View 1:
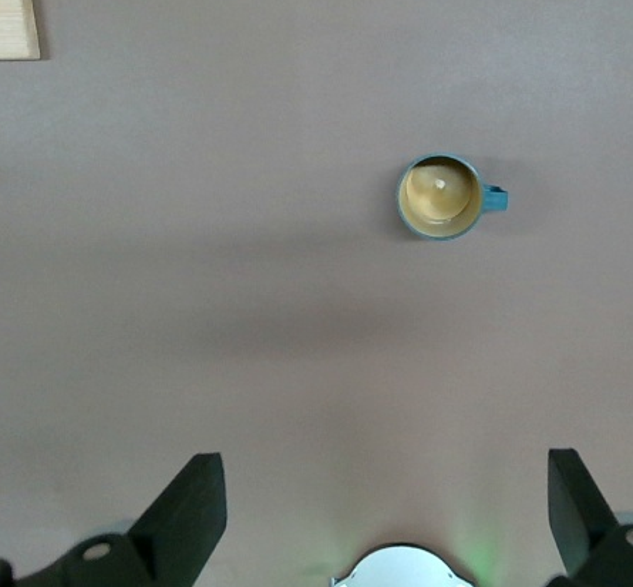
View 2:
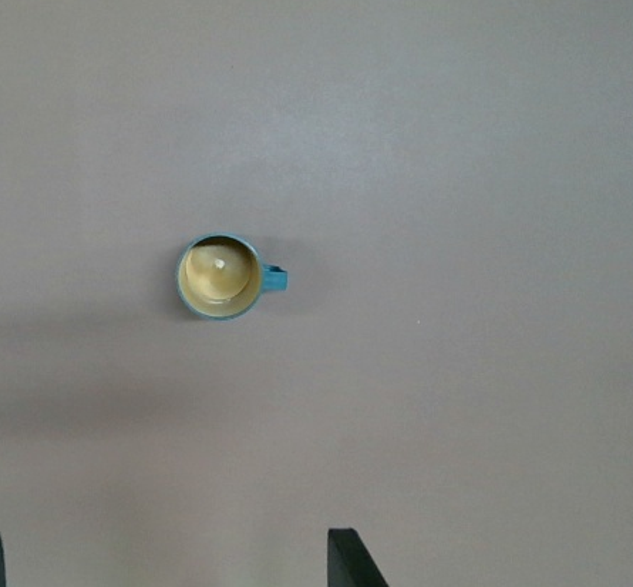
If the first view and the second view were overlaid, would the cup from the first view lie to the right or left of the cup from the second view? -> right
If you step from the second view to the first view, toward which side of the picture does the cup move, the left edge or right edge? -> right edge
